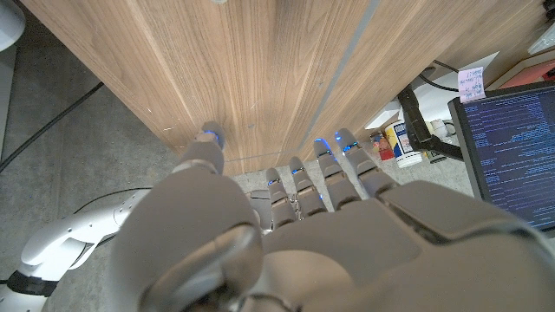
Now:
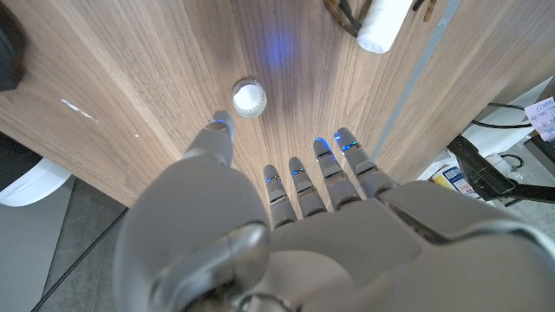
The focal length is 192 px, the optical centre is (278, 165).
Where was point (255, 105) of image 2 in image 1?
out of view
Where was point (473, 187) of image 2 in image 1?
[409, 140]
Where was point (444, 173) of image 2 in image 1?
[394, 127]
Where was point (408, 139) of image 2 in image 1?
[363, 77]
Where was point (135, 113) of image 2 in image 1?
out of view
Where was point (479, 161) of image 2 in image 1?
[416, 115]
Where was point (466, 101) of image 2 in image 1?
[415, 51]
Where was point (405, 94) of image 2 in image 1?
[362, 26]
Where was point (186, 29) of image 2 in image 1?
out of view
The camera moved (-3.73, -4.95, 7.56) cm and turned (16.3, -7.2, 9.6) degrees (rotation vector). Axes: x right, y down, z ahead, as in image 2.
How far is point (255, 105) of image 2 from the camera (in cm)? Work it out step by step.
Match in image 1: out of view, so can't triangulate
Estimated depth ≈ 21.2 cm
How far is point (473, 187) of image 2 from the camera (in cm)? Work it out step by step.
Match in image 1: (409, 140)
Lens distortion: small
With the camera's turn undone = (409, 140) rotated by (-16.3, 7.2, -9.6) degrees = (444, 169)
Parallax in x = 444 − 473 = -29 px
Pixels from centre = 444 − 278 = 166 px
Depth = (focal length × move right − pixels from centre × move ahead) ÷ parallax = (192 × (-3.73) − 166 × 7.56) ÷ (-29) = (-716.16 − 1254.96) ÷ (-29) = -1971.12 ÷ (-29) = 68.0 cm
